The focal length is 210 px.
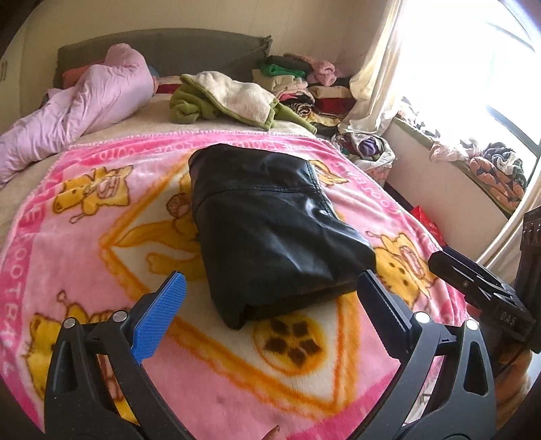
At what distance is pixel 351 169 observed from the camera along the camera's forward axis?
0.692 metres

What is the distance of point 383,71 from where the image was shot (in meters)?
1.299

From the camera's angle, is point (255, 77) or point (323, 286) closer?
point (323, 286)

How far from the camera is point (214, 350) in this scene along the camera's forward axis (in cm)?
19.5

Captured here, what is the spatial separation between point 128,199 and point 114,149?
0.821 ft

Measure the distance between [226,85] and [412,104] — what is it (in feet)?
6.283

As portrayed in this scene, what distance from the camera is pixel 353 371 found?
0.657ft

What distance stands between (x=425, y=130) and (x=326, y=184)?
1656mm

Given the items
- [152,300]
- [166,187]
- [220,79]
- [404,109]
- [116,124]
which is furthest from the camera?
[404,109]

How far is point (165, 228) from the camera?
318 millimetres

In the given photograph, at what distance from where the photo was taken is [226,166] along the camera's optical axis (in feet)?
1.047

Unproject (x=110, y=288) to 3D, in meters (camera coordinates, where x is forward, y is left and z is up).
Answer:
(0.208, 0.217, -0.099)

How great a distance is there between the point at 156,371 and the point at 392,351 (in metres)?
0.226

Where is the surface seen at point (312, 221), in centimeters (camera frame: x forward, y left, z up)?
(24.9, -5.2, -0.7)

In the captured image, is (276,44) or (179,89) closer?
(179,89)

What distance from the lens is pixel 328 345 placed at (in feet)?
0.741

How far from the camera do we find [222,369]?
179 mm

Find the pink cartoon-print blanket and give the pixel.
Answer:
(85, 244)
